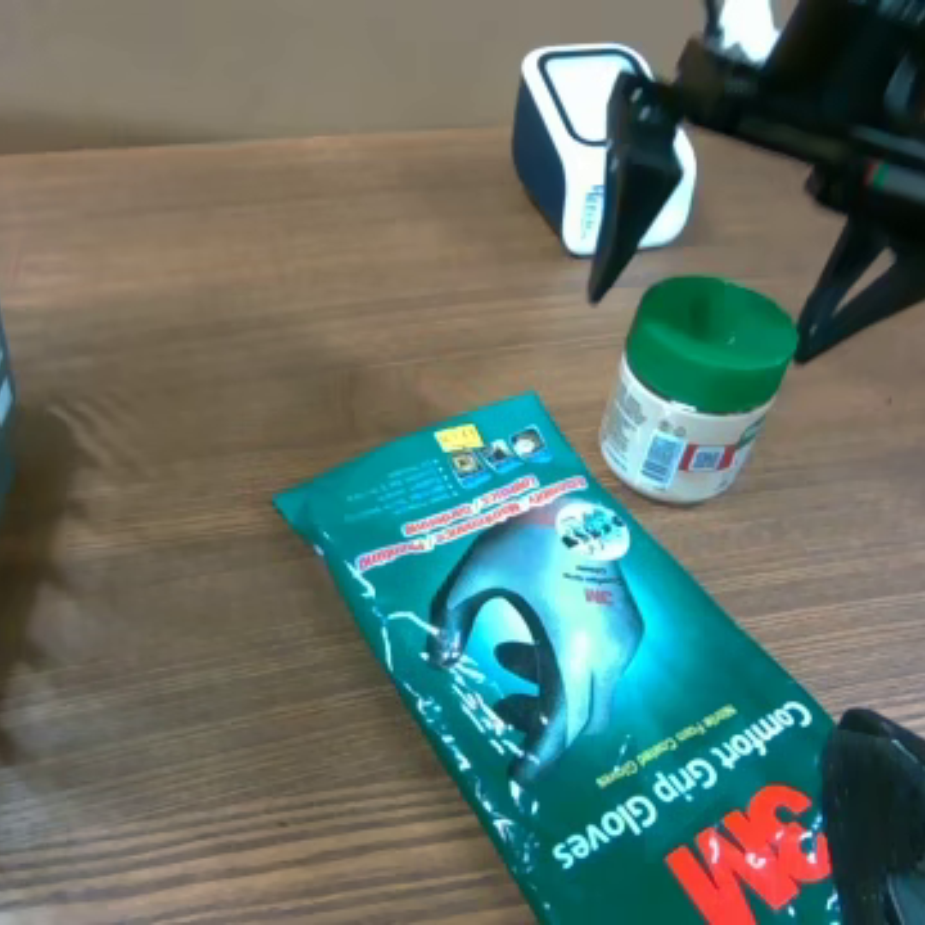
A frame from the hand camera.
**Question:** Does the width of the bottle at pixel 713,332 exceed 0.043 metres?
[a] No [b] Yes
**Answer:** [b]

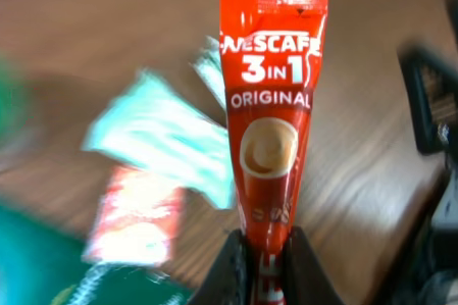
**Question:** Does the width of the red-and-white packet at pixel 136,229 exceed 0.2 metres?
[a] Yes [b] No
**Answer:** [b]

